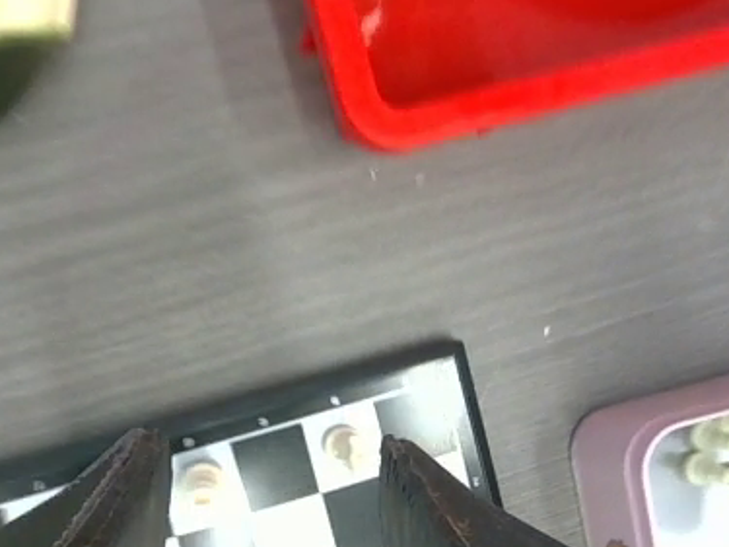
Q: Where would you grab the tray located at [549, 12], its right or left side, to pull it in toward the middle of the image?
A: Left.
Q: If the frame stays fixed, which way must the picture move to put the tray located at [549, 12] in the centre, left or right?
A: Left.
